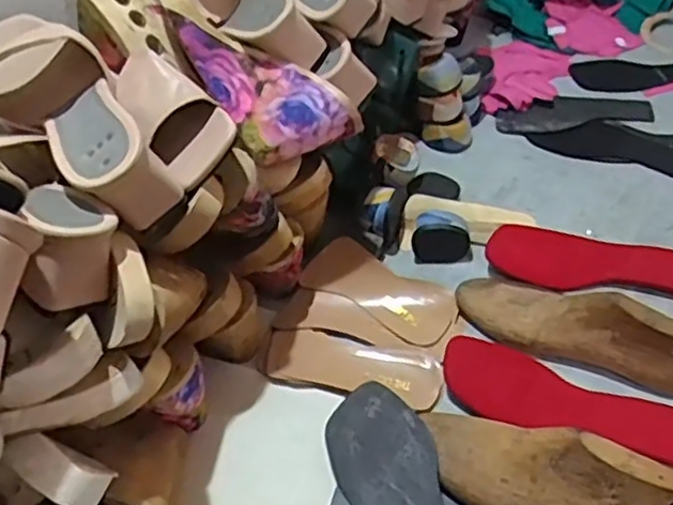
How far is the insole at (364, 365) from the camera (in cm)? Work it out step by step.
Endpoints: (267, 348), (443, 386)
Real size ~ 16.8 cm
Size in the image = sqrt((443 - 267)**2 + (386 - 348)**2) = 180 px
Focal length ~ 710 px
Depth = focal length * real size / size in the image = 710 * 16.8 / 180 = 66.3 cm
